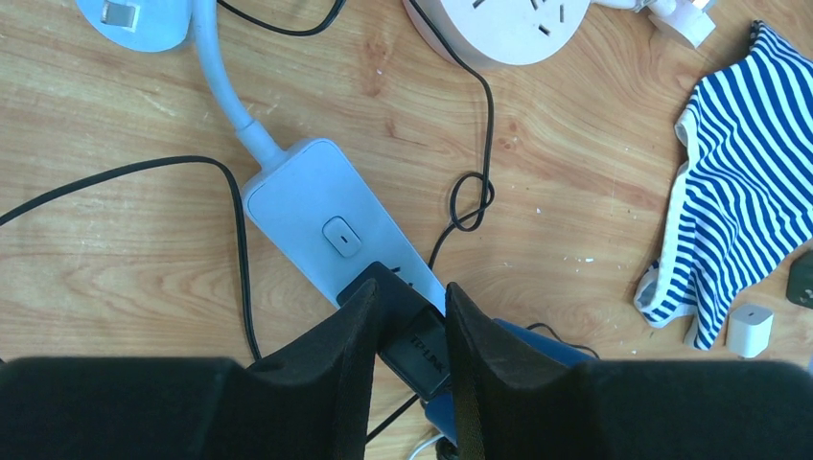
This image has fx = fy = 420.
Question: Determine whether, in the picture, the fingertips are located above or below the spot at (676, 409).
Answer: above

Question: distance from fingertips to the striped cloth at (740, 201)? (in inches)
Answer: 13.9 inches

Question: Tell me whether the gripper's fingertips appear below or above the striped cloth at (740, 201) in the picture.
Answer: below

